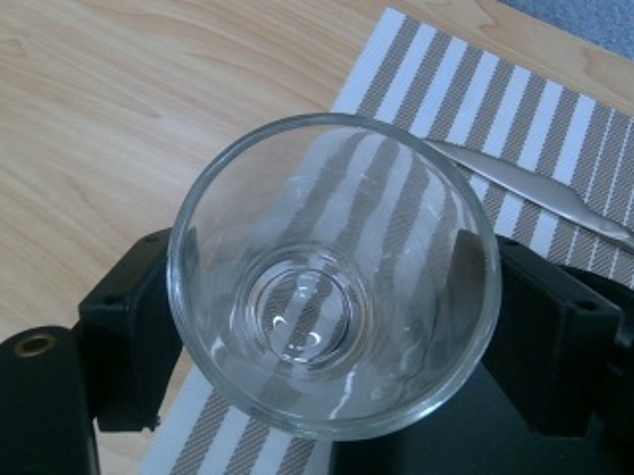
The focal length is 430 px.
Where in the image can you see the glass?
[331, 274]

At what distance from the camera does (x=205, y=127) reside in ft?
0.818

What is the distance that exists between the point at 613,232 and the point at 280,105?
0.681 ft

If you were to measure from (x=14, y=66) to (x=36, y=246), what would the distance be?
116 mm

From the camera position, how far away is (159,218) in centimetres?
23.0

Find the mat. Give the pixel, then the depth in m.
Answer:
(496, 119), 0.280 m

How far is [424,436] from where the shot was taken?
21.3 centimetres

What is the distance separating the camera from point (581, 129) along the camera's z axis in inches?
11.27

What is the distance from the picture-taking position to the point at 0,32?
248 mm

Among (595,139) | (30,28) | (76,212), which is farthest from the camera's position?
(595,139)

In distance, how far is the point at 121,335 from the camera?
0.068 m

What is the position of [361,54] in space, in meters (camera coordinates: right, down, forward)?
(0.028, -0.118, 0.280)

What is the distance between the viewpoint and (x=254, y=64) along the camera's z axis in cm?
26.7

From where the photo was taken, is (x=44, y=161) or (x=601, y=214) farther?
(x=601, y=214)

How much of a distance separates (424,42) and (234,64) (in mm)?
126

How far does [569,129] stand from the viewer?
28.5cm

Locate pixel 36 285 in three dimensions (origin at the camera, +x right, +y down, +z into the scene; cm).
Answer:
(-14.5, 2.5, 21.1)

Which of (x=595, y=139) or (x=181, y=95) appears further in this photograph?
(x=595, y=139)

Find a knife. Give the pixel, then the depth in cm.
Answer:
[555, 202], 26.5 cm

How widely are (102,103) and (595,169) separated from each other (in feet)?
0.992
